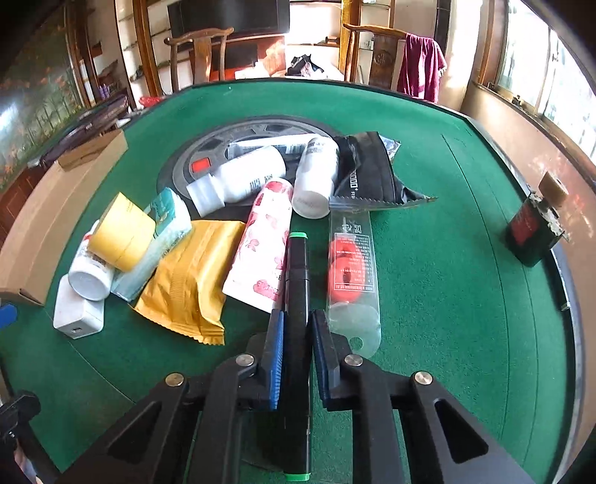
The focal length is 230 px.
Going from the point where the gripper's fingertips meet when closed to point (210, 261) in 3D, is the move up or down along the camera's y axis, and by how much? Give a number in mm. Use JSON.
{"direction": "up", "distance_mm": 35}

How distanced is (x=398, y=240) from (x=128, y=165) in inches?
13.91

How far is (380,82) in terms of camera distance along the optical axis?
822 mm

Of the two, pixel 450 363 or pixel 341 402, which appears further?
pixel 450 363

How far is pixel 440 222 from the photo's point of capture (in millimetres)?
173

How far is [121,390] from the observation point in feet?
0.320

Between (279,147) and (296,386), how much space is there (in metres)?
0.185

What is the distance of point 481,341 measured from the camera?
0.111m

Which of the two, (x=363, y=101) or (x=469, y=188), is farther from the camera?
(x=363, y=101)

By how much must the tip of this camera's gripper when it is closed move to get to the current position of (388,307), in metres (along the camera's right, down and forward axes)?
(0.057, -0.006, 0.002)

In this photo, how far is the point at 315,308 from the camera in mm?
133

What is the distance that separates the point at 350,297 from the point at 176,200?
4.83 inches

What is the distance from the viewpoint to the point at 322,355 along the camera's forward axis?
84 millimetres

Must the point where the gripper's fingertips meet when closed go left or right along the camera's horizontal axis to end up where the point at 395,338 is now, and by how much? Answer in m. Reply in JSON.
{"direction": "right", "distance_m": 0.058}

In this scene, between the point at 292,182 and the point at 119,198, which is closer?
the point at 119,198

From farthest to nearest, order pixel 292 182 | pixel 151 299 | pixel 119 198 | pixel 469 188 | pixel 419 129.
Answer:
pixel 419 129 → pixel 469 188 → pixel 292 182 → pixel 151 299 → pixel 119 198

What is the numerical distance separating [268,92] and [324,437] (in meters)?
0.537

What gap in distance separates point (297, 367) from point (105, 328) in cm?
14.3

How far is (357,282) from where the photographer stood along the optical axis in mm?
129

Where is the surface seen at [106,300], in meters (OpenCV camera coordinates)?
(-0.148, 0.034, 0.133)

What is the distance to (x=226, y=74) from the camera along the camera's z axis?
162.8cm

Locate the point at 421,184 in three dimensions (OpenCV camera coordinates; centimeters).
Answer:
(13.1, -7.5, 20.2)

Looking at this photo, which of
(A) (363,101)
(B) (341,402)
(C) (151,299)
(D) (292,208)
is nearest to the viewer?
(B) (341,402)

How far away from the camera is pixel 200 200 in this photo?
150 mm

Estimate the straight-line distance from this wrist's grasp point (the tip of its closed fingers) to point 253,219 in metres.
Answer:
0.067

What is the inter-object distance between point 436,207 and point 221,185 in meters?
0.189

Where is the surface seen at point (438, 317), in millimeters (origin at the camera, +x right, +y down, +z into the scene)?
(94, 39, 125)
